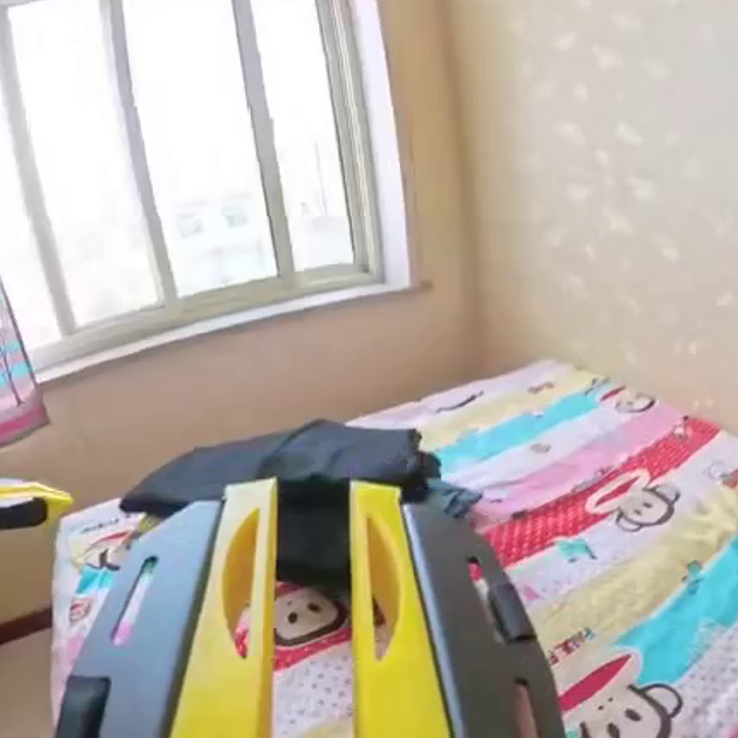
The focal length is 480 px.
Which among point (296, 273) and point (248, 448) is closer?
point (248, 448)

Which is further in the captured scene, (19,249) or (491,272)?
(491,272)

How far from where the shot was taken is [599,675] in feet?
1.545

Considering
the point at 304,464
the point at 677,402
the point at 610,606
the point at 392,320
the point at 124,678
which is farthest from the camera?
the point at 392,320

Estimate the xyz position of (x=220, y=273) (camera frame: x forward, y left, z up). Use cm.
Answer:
(151.0, 46.2, 31.9)

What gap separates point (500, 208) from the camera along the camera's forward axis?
61.81 inches

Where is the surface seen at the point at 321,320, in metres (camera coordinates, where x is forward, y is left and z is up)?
(1.470, 0.139, 0.150)

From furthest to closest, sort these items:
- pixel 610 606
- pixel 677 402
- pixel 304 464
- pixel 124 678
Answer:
pixel 677 402, pixel 304 464, pixel 610 606, pixel 124 678

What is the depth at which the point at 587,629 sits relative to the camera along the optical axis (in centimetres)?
54.2

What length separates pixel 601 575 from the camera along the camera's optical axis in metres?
0.635

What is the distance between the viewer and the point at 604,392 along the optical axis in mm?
1260

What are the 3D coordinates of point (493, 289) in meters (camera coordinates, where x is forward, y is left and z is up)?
(1.685, -0.431, 0.287)

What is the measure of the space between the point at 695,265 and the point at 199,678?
1.315 meters

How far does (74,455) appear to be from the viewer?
3.823 ft

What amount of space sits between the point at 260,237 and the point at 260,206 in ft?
0.331

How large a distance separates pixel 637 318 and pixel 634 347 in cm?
8.0

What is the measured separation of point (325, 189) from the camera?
1662mm

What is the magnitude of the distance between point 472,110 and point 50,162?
1302 millimetres

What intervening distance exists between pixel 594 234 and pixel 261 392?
3.440 ft

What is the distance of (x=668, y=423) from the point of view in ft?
3.538

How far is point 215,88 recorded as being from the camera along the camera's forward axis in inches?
54.32

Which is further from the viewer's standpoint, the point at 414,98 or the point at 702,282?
the point at 414,98

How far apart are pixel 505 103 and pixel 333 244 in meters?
0.745
